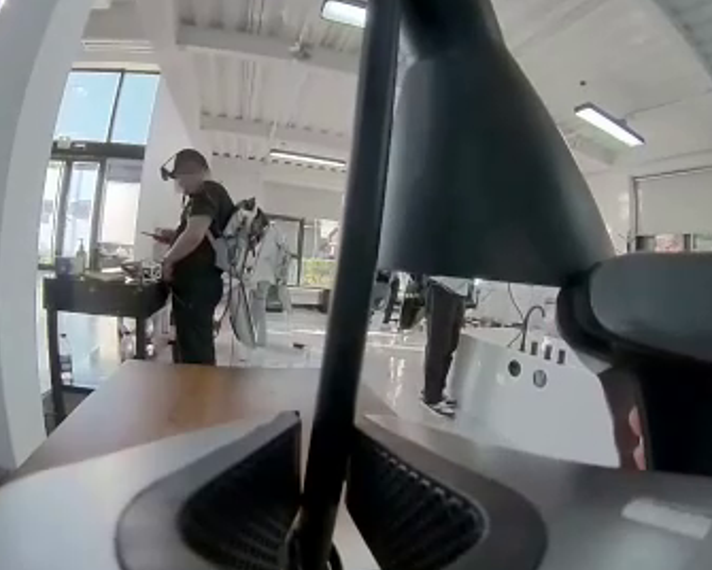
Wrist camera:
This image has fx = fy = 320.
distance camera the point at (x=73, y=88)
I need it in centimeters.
Around 444 cm.
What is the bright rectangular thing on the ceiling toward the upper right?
A ceiling light
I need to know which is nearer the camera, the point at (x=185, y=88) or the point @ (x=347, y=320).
The point @ (x=347, y=320) is the nearer one.
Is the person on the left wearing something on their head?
Yes, a dark cap
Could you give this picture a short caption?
Wrist-camera view of a bright, white workspace
